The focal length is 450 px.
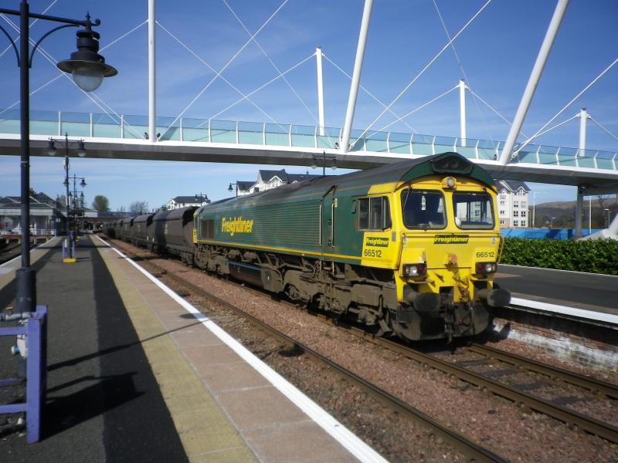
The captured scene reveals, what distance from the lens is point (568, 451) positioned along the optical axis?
5227mm

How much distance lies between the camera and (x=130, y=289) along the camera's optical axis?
617 inches

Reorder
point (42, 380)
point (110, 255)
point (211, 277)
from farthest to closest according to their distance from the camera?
point (110, 255)
point (211, 277)
point (42, 380)

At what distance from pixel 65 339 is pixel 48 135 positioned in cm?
1892

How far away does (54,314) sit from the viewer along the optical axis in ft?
37.9

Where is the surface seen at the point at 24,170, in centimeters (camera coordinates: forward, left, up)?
(566, 358, 77)

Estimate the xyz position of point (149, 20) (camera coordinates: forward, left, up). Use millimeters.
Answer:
(26391, 9350, 12384)

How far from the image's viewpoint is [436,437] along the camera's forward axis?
5223 millimetres

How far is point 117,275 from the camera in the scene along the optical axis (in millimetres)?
19859

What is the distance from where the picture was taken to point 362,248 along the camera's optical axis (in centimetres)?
898

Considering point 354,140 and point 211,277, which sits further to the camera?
point 354,140

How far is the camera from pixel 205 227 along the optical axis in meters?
21.2

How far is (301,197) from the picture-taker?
11.8m

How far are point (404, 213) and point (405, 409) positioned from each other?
3629 mm

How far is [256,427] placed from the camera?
509cm

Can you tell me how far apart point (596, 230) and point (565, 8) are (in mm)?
22266

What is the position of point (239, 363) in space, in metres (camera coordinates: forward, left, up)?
(7.46, 1.16, -2.18)

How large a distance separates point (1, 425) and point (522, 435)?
6151mm

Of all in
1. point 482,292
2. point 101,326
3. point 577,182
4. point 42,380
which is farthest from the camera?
point 577,182

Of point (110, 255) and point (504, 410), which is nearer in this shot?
point (504, 410)

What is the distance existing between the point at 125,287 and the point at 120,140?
11.3 metres

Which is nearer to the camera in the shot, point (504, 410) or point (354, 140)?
point (504, 410)

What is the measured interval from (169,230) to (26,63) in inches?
913
